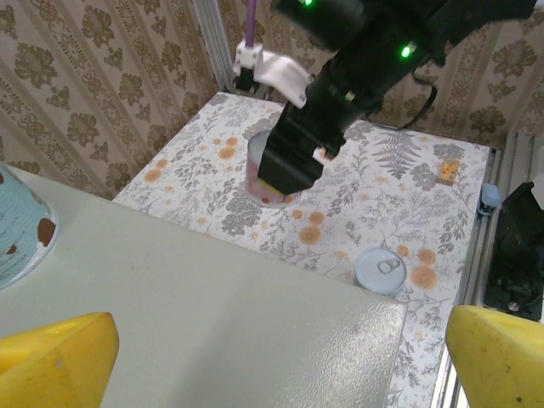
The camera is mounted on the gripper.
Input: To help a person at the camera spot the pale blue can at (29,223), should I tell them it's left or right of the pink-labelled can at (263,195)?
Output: left
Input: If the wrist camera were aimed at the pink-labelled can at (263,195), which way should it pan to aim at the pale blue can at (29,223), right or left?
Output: left
